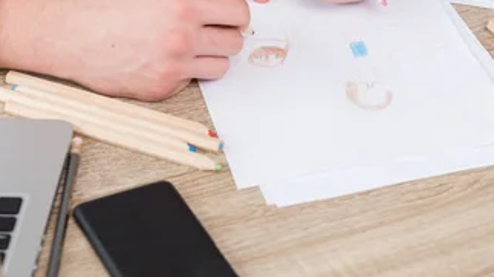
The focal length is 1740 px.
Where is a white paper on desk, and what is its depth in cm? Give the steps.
Location: (325, 78)
Endpoints: (208, 103), (484, 69)
Span in pixels = sqrt((484 - 208)**2 + (103 - 69)**2) = 278 px
Actual span ~ 20.8 cm
Distance = focal length * actual span / span in pixels = 1740 * 20.8 / 278 = 130.2 cm
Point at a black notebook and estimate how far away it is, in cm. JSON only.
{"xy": [161, 257], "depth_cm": 113.7}
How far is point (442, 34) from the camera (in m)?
1.364
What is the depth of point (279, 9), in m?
1.412
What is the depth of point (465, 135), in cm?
125.2
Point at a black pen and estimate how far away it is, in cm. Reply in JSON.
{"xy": [61, 225], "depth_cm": 116.7}
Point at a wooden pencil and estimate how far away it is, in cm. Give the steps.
Location: (120, 138)
Endpoints: (5, 104), (222, 169)
Span in pixels = sqrt((222 - 5)**2 + (169 - 104)**2) = 227 px
Actual span ~ 16.3 cm
Distance = focal length * actual span / span in pixels = 1740 * 16.3 / 227 = 124.9 cm
